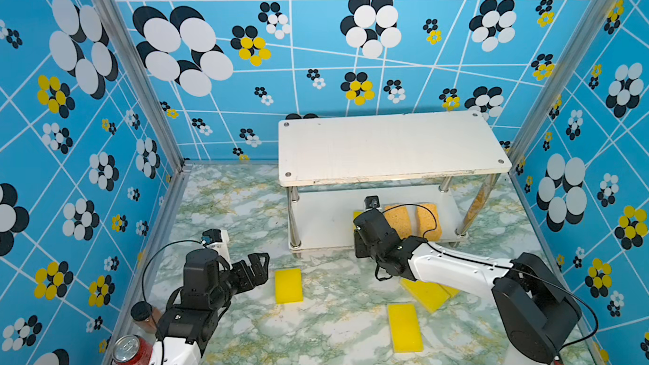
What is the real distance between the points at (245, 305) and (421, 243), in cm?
50.1
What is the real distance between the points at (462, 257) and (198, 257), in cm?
45.7
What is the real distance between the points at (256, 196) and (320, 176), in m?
0.468
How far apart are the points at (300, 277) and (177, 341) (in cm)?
44.0
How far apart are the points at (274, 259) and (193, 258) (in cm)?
38.7
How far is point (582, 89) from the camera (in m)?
0.926
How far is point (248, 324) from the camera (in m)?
0.880
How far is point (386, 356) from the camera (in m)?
0.826
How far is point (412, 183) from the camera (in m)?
1.171
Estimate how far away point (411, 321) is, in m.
0.877
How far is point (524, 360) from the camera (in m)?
0.543
